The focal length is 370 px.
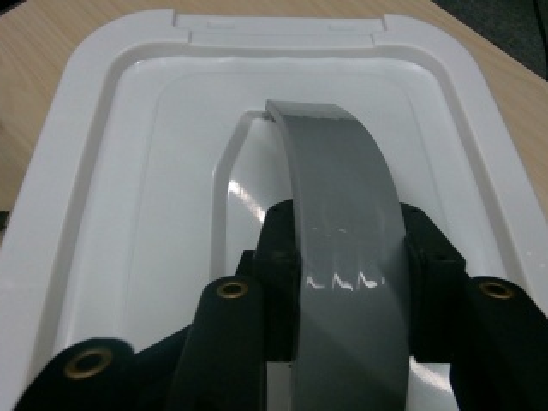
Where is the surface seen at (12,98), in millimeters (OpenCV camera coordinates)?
(-226, -94, 346)

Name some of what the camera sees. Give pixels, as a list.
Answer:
- grey handle (341, 249)

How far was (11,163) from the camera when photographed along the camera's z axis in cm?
32.4

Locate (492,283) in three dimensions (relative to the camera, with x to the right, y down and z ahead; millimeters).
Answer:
(42, 15, 68)

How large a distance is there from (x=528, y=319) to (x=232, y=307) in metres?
0.050

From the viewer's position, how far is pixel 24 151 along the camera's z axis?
327 millimetres

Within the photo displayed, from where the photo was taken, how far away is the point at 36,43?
1.198 ft

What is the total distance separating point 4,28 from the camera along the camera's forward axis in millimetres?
373

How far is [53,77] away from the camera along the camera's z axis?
0.351 m

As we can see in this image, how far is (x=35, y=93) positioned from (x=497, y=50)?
0.426m

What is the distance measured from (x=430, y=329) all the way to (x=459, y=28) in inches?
14.62

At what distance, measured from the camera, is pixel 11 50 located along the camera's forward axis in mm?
364

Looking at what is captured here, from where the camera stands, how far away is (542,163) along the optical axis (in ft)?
0.969

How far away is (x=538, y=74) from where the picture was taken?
42.01 inches
